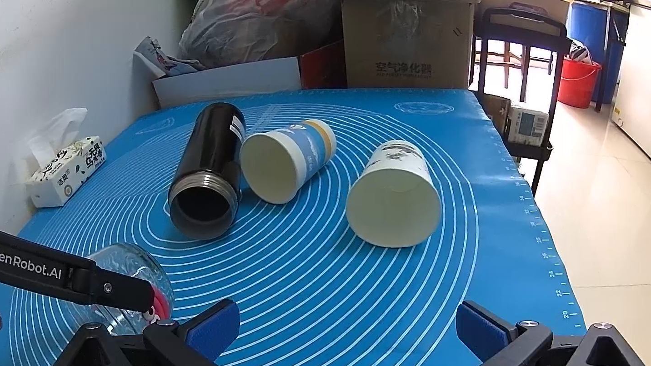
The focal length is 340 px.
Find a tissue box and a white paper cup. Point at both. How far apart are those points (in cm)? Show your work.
Tissue box: pixel (85, 160), depth ≈ 40.3 cm
White paper cup: pixel (393, 202), depth ≈ 24.0 cm
Offset across the image ≈ 46.0 cm
Depth offset = 40.3 - 24.0 = 16.3 cm
Total distance = sqrt(offset across the image^2 + depth offset^2) = sqrt(46.0^2 + 16.3^2) = 48.8 cm
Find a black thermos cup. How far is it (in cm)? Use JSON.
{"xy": [204, 193], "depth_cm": 27.3}
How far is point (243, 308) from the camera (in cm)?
22.6
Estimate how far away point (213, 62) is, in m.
0.60
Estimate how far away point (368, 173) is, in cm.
23.3
